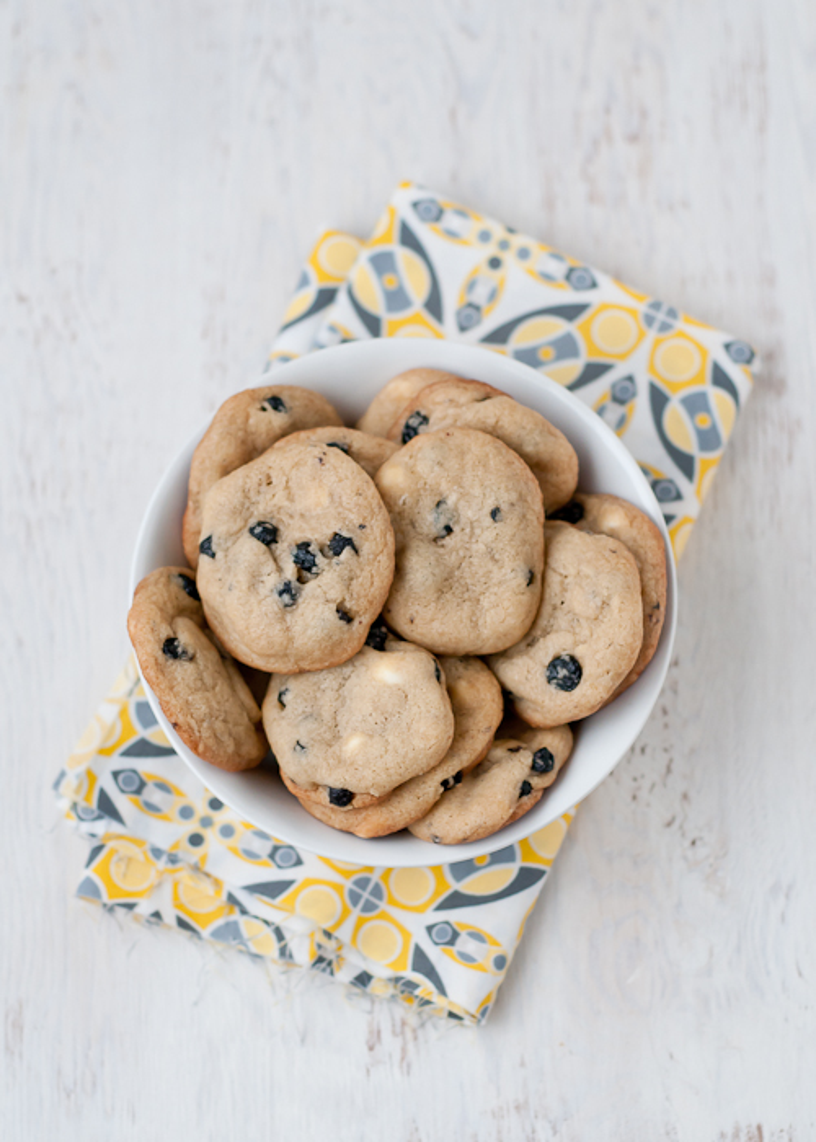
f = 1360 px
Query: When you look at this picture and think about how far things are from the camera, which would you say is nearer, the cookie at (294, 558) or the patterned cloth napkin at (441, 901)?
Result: The cookie.
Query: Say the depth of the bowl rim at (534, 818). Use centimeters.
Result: 41.9 cm.
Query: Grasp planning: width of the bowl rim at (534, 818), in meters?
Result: I'd say 0.171 m.
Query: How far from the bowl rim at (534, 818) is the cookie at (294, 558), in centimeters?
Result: The distance is about 10.9 cm.
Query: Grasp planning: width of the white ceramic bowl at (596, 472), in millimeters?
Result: 173 mm wide.
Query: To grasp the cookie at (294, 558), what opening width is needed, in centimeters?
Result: Around 7.0 cm across.
